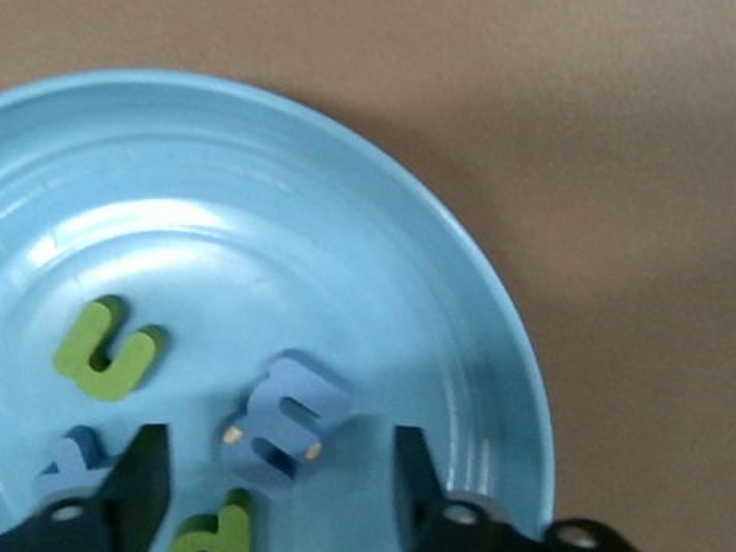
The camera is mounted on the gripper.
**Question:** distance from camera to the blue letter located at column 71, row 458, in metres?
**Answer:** 0.167 m, roughly.

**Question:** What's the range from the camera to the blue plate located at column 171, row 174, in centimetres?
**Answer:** That's 15.8 cm.

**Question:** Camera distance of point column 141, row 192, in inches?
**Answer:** 6.3 in.

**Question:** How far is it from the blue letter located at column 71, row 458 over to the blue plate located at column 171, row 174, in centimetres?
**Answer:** That's roughly 8.4 cm.

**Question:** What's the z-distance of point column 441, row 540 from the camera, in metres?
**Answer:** The camera is 0.110 m from point column 441, row 540.

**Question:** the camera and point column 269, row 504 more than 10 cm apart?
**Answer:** Yes.

